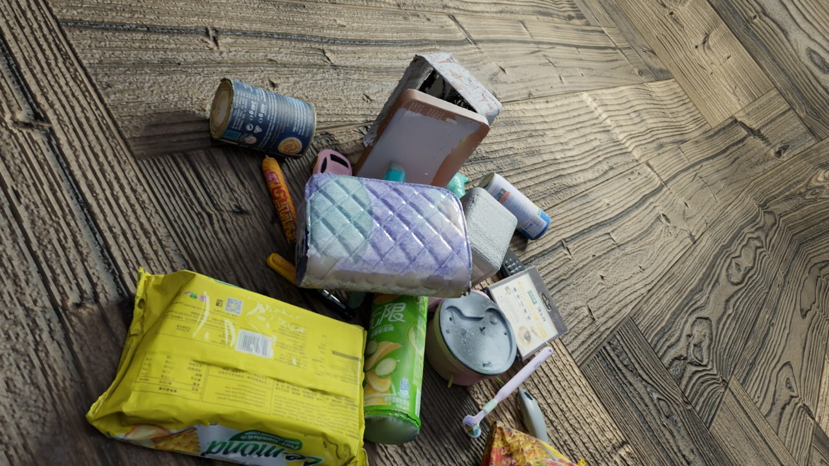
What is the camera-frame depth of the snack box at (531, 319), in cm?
86.7
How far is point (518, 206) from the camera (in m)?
0.996
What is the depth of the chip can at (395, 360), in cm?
68.2
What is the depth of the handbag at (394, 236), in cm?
67.7
